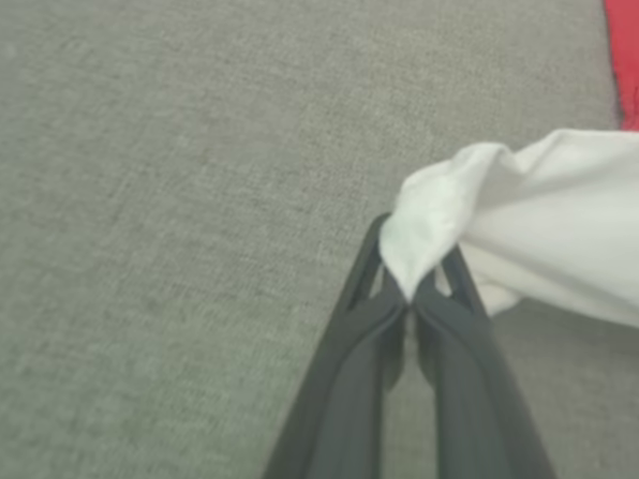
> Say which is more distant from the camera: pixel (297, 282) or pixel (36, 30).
pixel (36, 30)
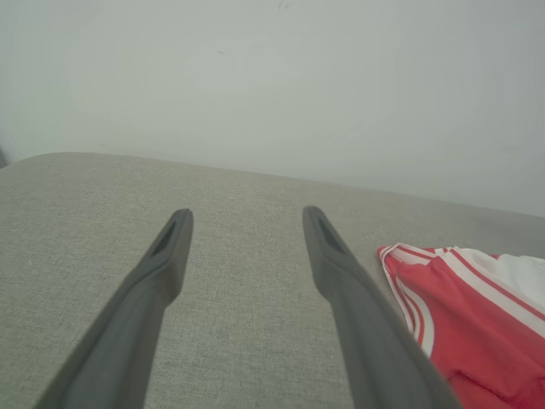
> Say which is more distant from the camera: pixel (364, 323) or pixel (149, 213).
pixel (149, 213)
